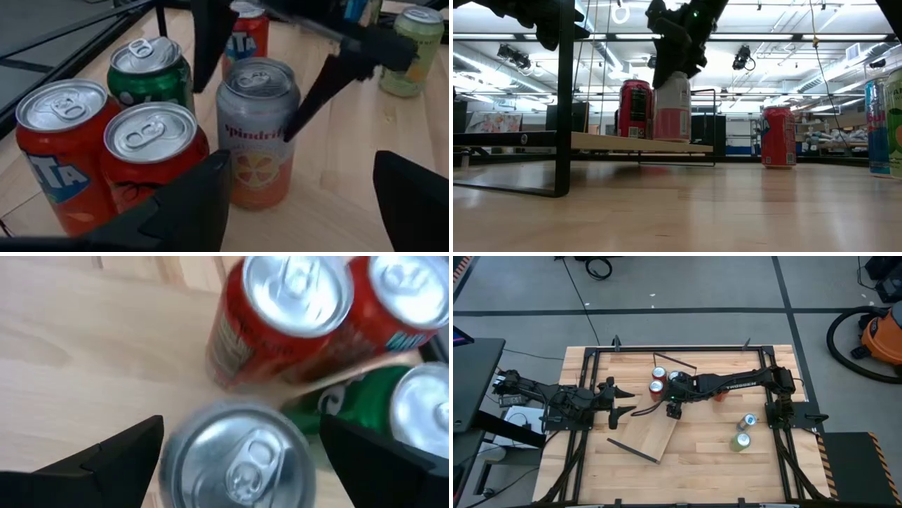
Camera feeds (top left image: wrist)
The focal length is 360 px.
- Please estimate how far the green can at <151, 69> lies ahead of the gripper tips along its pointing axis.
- Something like 17.3 centimetres.
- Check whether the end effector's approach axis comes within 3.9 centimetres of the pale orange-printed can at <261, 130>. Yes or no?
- no
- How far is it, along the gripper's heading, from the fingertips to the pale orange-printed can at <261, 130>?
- 15.0 centimetres in the pointing direction.
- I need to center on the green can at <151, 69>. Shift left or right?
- Left, no doubt.
